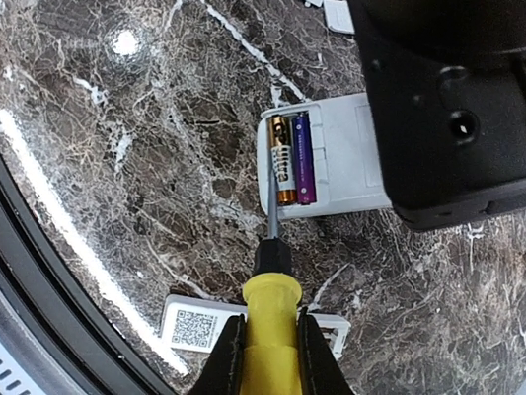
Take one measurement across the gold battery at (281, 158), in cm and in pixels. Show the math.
Physical size: about 4.2 cm
Endpoints: (277, 115), (286, 205)
Size in the image = sqrt((286 - 277)^2 + (205 - 115)^2) = 90 px
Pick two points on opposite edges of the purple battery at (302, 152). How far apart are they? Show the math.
Physical size: about 4.2 cm
Endpoints: (299, 114), (306, 204)
Size in the image = sqrt((306 - 299)^2 + (204 - 114)^2) = 90 px
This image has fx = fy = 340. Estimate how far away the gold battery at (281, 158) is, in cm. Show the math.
Distance = focal length * physical size / size in the image = 340 * 4.2 / 90 = 15.9 cm
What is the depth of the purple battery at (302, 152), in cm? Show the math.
Distance = focal length * physical size / size in the image = 340 * 4.2 / 90 = 15.9 cm
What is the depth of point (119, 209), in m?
0.218
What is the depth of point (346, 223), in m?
0.278
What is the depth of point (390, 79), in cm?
6.5
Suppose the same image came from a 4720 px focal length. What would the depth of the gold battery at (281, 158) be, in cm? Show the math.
Distance = focal length * physical size / size in the image = 4720 * 4.2 / 90 = 220.3 cm
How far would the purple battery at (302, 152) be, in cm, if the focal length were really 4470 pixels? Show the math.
Distance = focal length * physical size / size in the image = 4470 * 4.2 / 90 = 208.6 cm
